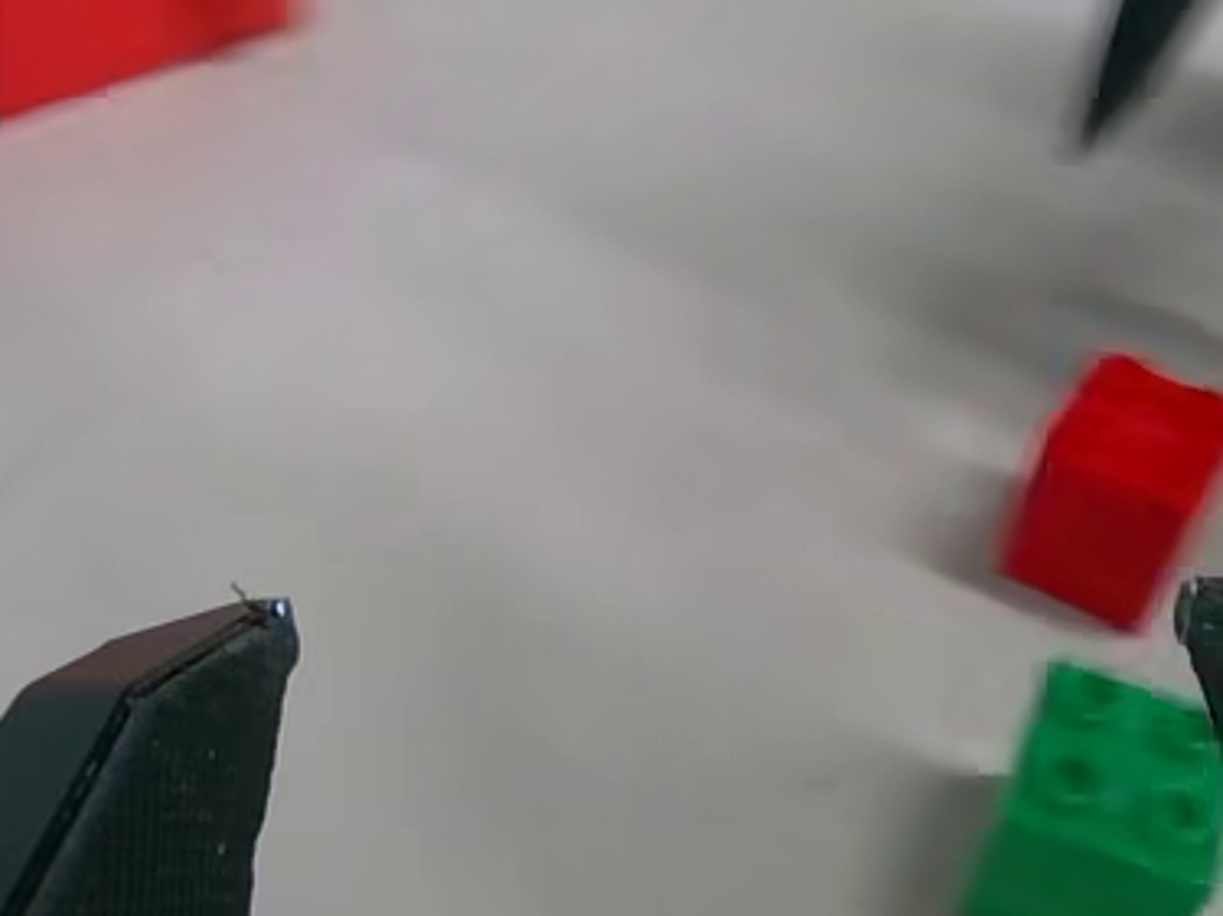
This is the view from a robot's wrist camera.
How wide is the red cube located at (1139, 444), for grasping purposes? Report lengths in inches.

Somewhere near 1.1 in.

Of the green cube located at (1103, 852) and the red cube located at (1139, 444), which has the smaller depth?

Should be the green cube.

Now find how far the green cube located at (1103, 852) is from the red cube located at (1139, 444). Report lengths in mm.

That's roughly 84 mm.

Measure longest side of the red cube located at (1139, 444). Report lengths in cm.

About 4.5 cm, I think.

